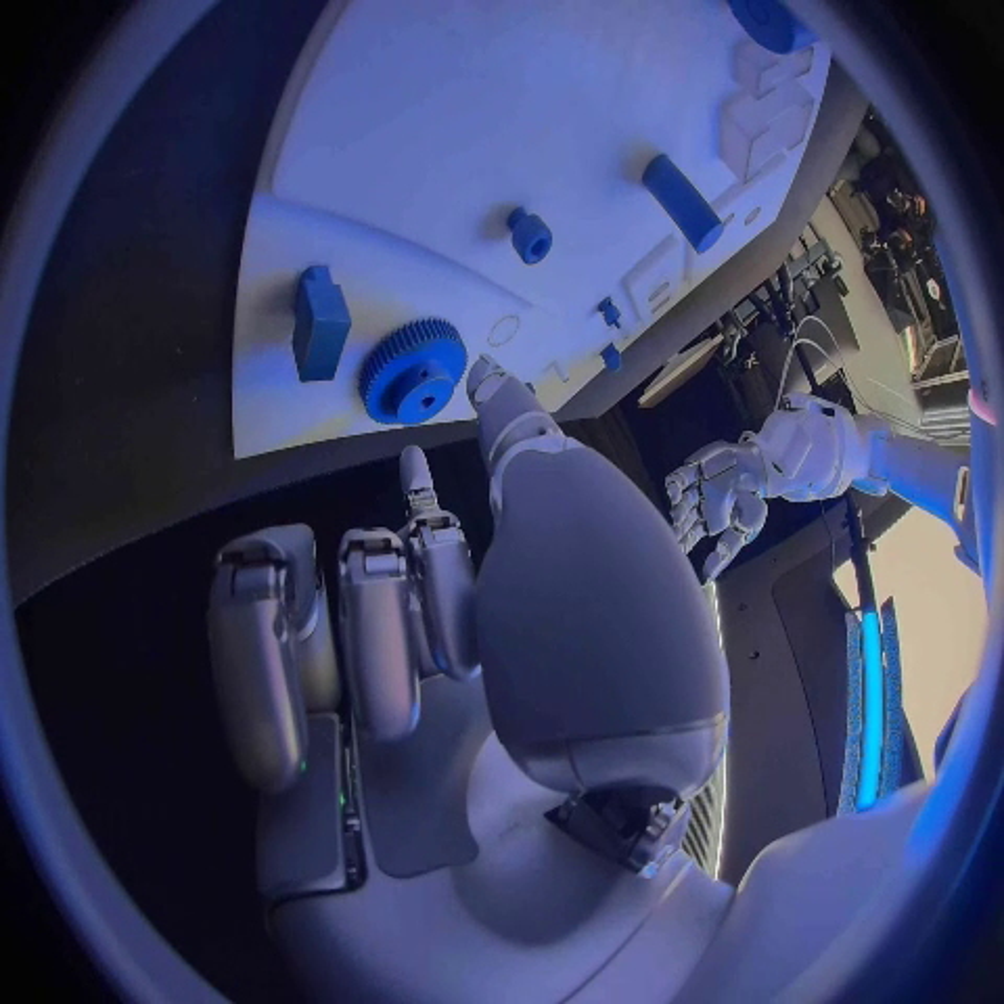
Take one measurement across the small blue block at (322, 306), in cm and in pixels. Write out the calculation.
True size ≈ 3.2 cm
Edges: (322, 266), (322, 379)
Size in pixels = 379 - 266 = 113 px
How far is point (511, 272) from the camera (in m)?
0.117
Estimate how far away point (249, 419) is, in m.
0.103
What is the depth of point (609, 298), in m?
0.198
